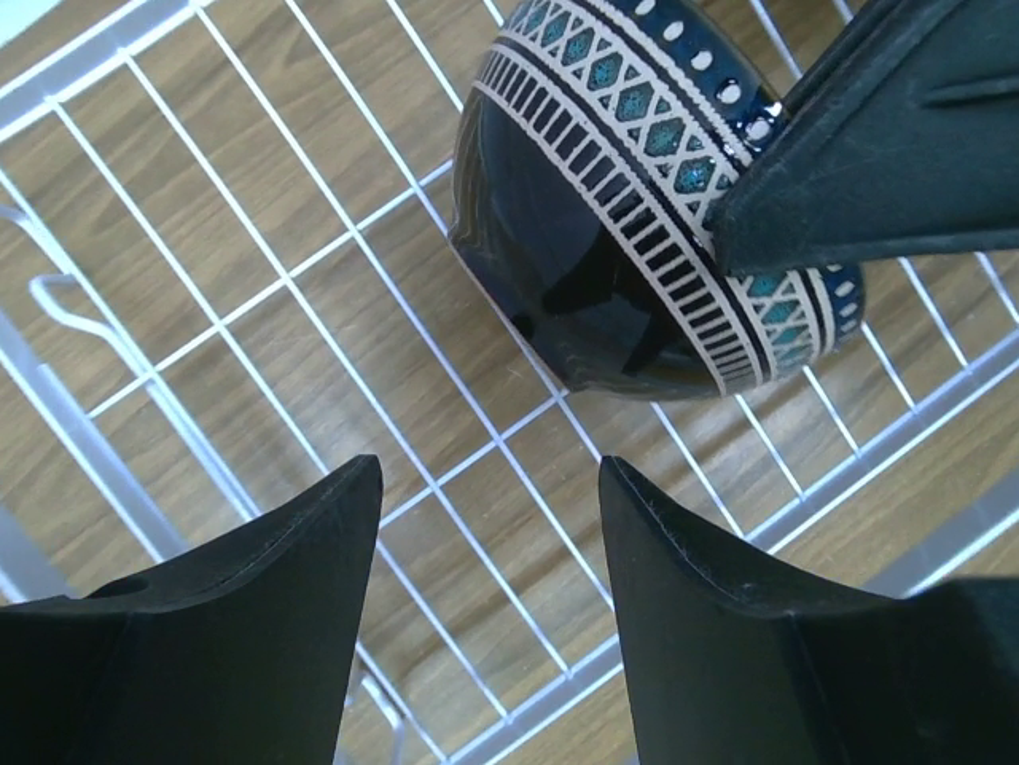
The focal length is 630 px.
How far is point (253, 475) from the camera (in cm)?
25.1
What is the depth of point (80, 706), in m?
0.05
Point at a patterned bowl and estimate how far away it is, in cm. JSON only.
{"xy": [616, 115], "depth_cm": 10.8}
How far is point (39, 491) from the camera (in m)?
0.24
